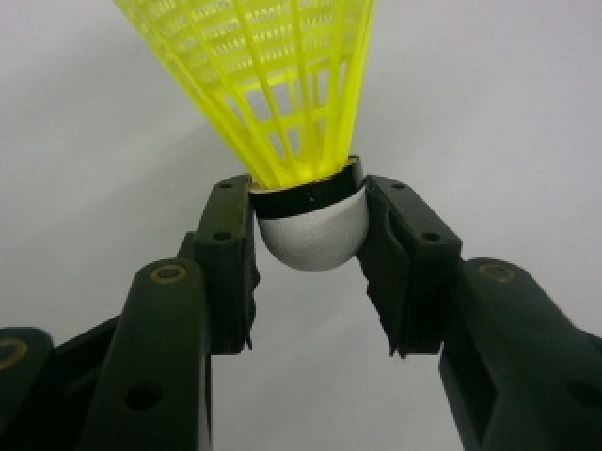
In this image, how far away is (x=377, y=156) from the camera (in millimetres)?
169

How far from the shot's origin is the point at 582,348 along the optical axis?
2.33 inches

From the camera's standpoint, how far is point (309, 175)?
0.080 metres

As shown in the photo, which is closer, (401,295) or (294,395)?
(401,295)

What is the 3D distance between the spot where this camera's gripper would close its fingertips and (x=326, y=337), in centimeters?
7.7

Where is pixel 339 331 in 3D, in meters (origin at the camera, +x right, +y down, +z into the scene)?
(0.015, 0.043, 0.166)

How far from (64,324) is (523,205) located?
0.631 ft

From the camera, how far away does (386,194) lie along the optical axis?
9.3cm

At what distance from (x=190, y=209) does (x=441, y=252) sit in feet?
0.357

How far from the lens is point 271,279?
16.3 centimetres

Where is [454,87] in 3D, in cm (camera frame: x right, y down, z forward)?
(6.4, -5.8, 17.5)

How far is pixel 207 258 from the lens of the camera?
0.247 feet

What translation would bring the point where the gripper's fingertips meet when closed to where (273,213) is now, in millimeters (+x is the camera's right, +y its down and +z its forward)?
(-5, 2, -23)

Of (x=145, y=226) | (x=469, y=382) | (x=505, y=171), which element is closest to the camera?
(x=469, y=382)

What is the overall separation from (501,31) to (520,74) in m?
0.020

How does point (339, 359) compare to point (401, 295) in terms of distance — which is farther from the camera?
point (339, 359)

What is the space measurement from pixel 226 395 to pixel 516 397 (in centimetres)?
12.8

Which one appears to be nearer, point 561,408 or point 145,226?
point 561,408

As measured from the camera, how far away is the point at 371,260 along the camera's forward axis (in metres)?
0.095

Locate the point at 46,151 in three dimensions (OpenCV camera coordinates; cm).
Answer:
(-9.8, -2.9, 15.2)

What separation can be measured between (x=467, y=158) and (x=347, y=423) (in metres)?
0.120

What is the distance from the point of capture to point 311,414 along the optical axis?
16.4 cm

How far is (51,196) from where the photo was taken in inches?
5.97

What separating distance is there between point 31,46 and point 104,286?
0.098 metres

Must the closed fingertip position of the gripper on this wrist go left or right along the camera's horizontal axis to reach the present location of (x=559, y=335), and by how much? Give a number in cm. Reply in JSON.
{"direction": "right", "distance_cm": 3.9}

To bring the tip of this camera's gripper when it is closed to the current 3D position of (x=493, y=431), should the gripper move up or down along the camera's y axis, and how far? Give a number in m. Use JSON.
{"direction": "down", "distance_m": 0.035}

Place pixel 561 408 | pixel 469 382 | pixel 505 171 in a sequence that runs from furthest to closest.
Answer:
pixel 505 171
pixel 469 382
pixel 561 408
